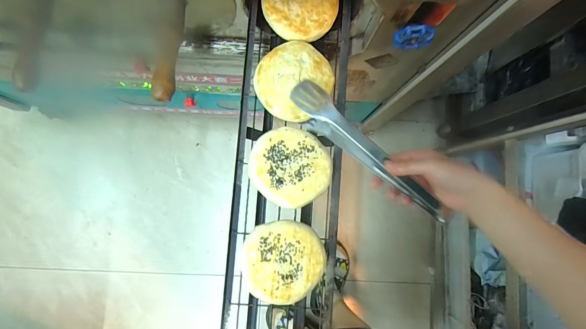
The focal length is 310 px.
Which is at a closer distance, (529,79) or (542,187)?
(542,187)

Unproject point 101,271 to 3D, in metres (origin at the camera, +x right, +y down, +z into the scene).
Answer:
(-0.664, 0.370, 1.065)

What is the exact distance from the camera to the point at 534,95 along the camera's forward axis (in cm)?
77.1

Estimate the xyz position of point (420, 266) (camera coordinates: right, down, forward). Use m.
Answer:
(0.453, 0.362, 1.095)

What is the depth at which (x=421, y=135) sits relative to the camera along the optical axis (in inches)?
45.05

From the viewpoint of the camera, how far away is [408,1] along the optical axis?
15.50 inches

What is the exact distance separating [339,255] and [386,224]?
0.21 metres

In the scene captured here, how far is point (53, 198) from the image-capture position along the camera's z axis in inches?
42.59

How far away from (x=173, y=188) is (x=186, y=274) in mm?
313

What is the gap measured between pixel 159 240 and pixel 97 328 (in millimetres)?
352

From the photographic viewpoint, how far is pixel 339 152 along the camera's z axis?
1.576 feet

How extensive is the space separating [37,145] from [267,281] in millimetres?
1117

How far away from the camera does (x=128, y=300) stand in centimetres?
106.5

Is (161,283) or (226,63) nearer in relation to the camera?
(226,63)

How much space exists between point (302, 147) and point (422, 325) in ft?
3.14

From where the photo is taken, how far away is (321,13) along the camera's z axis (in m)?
0.46

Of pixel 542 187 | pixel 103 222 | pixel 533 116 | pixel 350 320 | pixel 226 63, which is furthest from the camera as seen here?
pixel 103 222

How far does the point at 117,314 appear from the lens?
1.06 meters

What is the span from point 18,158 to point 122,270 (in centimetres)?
53.9

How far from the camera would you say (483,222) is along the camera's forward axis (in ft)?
1.21

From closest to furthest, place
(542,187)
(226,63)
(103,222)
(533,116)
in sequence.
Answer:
(226,63) < (542,187) < (533,116) < (103,222)

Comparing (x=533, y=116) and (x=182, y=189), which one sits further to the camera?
(x=182, y=189)

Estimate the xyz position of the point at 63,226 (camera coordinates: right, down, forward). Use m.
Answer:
(-0.801, 0.215, 1.071)
